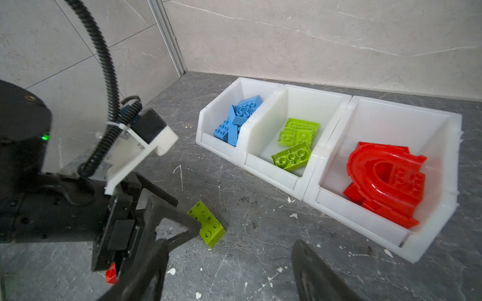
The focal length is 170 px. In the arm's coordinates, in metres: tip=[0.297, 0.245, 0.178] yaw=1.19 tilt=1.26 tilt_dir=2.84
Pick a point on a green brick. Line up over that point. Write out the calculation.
Green brick: at (211, 231)
Going straight down, the gripper lands at: (256, 291)
Offset right in the picture ~ -0.058 m
Offset up in the picture ~ 0.066 m
Picture right, in the arm's axes = (cos(yaw), sin(yaw)) = (cos(1.19), sin(1.19)) = (0.372, 0.928)
Picture up, in the arm's axes = (-sin(yaw), cos(yaw)) = (-0.928, 0.372)
Move = offset right * picture right + offset up * picture up = -0.058 * (0.372, 0.928) + 0.066 * (-0.928, 0.372) = (-0.083, -0.029) m
Target = tip + move = (0.297, 0.245) + (-0.083, -0.029) = (0.214, 0.216) m
Length of the move = sqrt((-0.083)**2 + (-0.029)**2) = 0.088 m
Lined up before moving (within 0.02 m)? 0.088 >= 0.02, so no
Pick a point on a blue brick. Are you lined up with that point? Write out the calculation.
Blue brick: at (221, 131)
Going straight down, the gripper lands at: (256, 291)
Offset right in the picture ~ -0.046 m
Offset up in the picture ~ 0.269 m
Picture right, in the arm's axes = (cos(yaw), sin(yaw)) = (cos(1.19), sin(1.19)) = (0.372, 0.928)
Picture up, in the arm's axes = (-sin(yaw), cos(yaw)) = (-0.928, 0.372)
Move = offset right * picture right + offset up * picture up = -0.046 * (0.372, 0.928) + 0.269 * (-0.928, 0.372) = (-0.267, 0.057) m
Target = tip + move = (0.297, 0.245) + (-0.267, 0.057) = (0.030, 0.302) m
Length of the move = sqrt((-0.267)**2 + 0.057**2) = 0.273 m
Lined up (within 0.02 m)? 0.273 >= 0.02, so no
